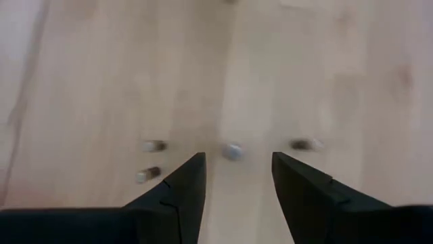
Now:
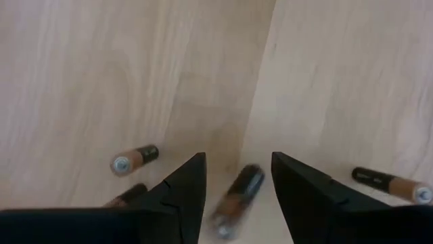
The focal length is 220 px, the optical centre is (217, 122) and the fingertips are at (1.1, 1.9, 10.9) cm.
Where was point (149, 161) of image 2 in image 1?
[161, 150]
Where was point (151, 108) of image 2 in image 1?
[158, 115]
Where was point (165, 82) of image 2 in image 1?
[166, 97]
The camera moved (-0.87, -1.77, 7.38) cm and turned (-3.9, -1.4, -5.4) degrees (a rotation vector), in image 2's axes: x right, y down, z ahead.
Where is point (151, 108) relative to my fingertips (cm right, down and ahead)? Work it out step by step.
Same point in image 1: (158, 115)
Lens distortion: small
With the camera's turn undone = (158, 115) rotated by (3.9, 1.4, 5.4) degrees = (165, 95)
Disparity in x = 165 - 151 = 14 px
Pixels from centre = 165 - 217 = -52 px
Depth = (focal length * move right - pixels from centre * move ahead) / disparity = (220 * (-0.87) - (-52) * 7.38) / 14 = (-191.4 - (-383.76)) / 14 = 192.36 / 14 = 13.7 cm
Right of the camera = (x - centre x) * depth / focal length = (151 - 217) * 13.7 / 220 = -4.1 cm
Down from the camera = (y - centre y) * depth / focal length = (108 - 122) * 13.7 / 220 = -0.9 cm
Offset = (right, down, depth) - fingertips = (-4.1, -0.9, 13.7) - (1.1, 1.9, 10.9) = (-5.2, -2.8, 2.8) cm
Between the fingers? no
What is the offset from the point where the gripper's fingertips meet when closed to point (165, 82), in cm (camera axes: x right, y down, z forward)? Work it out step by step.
Same point in image 1: (166, 97)
Lens distortion: small
With the camera's turn undone = (166, 97) rotated by (3.9, 1.4, 5.4) degrees = (174, 77)
Disparity in x = 174 - 165 = 9 px, too small to triangulate
Depth by eye: about 13.5 cm
Right of the camera = (x - centre x) * depth / focal length = (165 - 217) * 13.5 / 220 = -3.2 cm
Down from the camera = (y - centre y) * depth / focal length = (82 - 122) * 13.5 / 220 = -2.5 cm
Offset = (right, down, depth) - fingertips = (-3.2, -2.5, 13.5) - (1.1, 1.9, 10.9) = (-4.3, -4.4, 2.6) cm
Between the fingers? no
